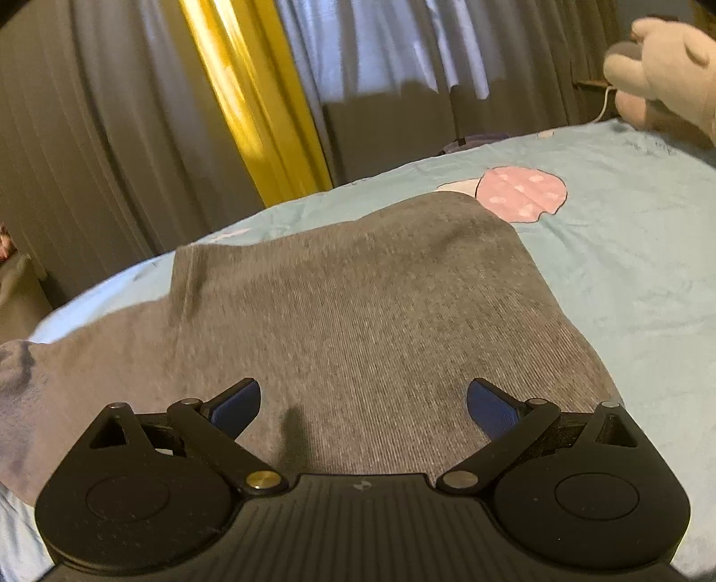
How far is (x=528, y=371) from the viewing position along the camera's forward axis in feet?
0.456

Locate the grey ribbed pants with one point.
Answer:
(358, 314)

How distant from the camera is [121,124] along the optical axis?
0.968 metres

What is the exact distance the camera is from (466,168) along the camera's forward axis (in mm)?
407

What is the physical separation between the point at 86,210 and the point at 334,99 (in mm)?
1237

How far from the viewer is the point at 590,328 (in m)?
0.160

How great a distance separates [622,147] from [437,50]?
1.008 m

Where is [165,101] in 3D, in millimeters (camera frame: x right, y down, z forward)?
(-752, -771, 975)

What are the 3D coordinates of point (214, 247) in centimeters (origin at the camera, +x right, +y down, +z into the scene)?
(-12.1, -4.3, 26.1)

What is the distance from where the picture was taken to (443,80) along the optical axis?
1052mm

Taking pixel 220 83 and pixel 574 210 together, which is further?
pixel 220 83

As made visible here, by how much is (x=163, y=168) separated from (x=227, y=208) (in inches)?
13.26

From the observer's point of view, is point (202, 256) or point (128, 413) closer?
point (128, 413)

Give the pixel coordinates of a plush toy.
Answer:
[662, 72]

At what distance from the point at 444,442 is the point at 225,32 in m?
1.307

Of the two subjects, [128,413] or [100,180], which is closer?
[128,413]

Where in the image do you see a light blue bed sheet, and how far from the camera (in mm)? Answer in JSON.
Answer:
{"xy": [627, 251], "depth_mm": 190}

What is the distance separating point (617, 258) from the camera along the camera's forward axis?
0.190m

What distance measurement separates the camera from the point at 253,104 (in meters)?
1.028

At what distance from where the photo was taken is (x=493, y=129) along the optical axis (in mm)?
1161
